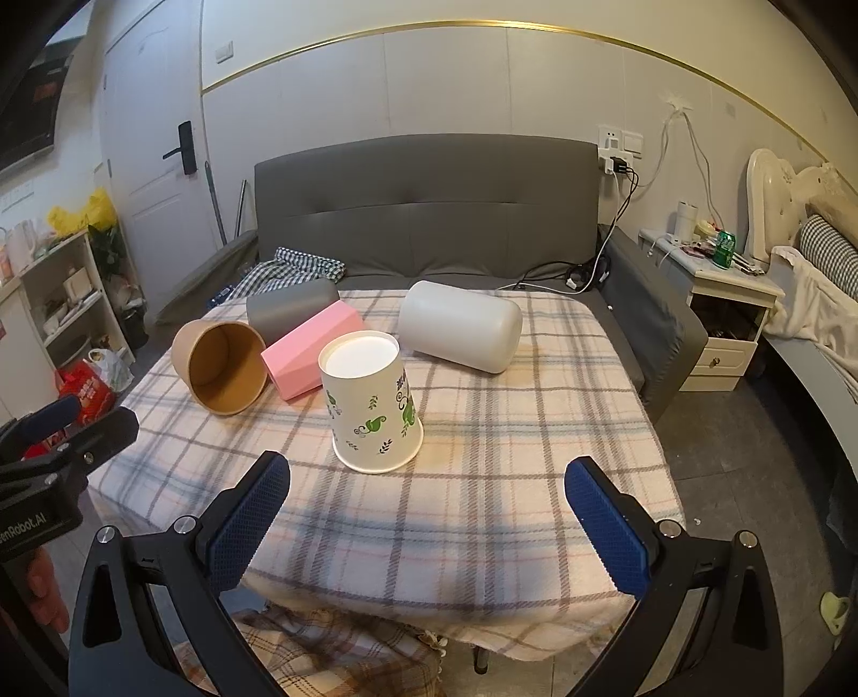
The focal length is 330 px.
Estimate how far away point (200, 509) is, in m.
0.190
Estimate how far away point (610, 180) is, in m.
0.872
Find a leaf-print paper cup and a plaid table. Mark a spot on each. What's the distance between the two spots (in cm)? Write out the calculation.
Leaf-print paper cup: pixel (372, 400), depth: about 19.6 cm
Plaid table: pixel (482, 516), depth: about 19.5 cm
Offset across the image: about 10.2 cm
Depth offset = 19.6 - 19.5 = 0.1 cm
Distance = sqrt(offset across the image^2 + depth offset^2) = sqrt(10.2^2 + 0.1^2) = 10.2 cm
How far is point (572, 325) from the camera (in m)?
0.371
